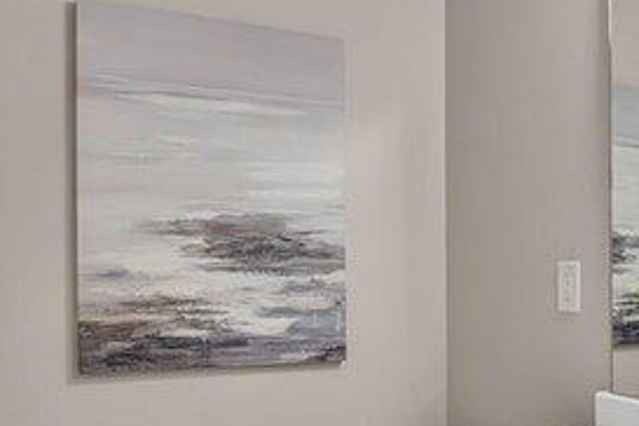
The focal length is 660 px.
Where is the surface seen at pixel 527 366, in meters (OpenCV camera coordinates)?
(0.60, 0.44, 1.81)

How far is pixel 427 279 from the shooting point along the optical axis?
7.42ft

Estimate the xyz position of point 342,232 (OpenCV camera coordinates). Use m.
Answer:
(0.09, 0.07, 2.14)

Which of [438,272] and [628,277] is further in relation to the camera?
[438,272]

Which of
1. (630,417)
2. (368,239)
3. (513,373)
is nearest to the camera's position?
(630,417)

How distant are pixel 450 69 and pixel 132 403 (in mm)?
1487

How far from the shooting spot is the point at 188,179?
200cm

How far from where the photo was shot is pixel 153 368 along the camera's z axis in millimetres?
1916

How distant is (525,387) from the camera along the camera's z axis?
1.82 meters

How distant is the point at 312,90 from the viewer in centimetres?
216

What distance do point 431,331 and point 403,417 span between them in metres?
0.31

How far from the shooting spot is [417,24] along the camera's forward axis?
7.74ft

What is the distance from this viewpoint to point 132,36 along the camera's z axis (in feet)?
6.60

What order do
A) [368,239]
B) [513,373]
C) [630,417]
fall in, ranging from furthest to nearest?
[368,239], [513,373], [630,417]

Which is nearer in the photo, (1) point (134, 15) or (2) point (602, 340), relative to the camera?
(2) point (602, 340)

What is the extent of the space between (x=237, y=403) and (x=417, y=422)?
63 cm

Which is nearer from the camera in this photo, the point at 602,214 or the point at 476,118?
the point at 602,214

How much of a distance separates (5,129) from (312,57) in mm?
890

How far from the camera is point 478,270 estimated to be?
6.83 ft

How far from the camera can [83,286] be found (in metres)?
1.89

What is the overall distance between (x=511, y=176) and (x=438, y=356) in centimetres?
69

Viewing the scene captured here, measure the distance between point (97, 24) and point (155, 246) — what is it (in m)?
0.62

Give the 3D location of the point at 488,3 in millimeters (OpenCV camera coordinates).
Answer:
(538, -641, 2122)
